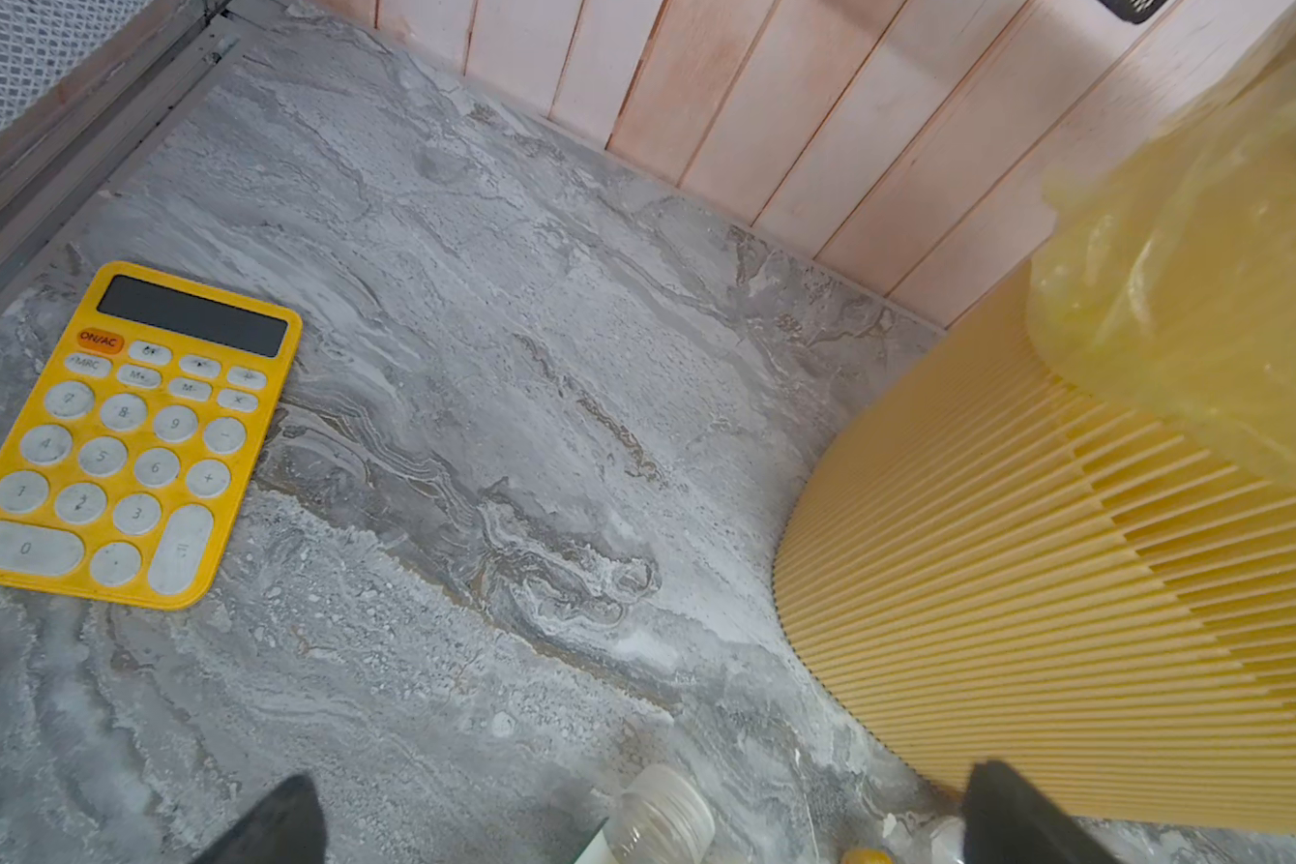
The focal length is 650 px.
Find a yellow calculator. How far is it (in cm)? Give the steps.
Pixel: (111, 493)
Edges: (70, 594), (184, 280)
Span in the image = √((184 − 70)² + (594 − 280)²) = 334 px
Physical span ≈ 13.8 cm
Depth = focal length × physical span / span in the image = 650 × 13.8 / 334 = 26.9 cm
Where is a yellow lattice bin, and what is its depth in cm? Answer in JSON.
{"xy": [1078, 590], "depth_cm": 22.7}
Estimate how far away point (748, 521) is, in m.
0.399
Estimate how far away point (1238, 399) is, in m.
0.168
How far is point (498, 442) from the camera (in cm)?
35.6
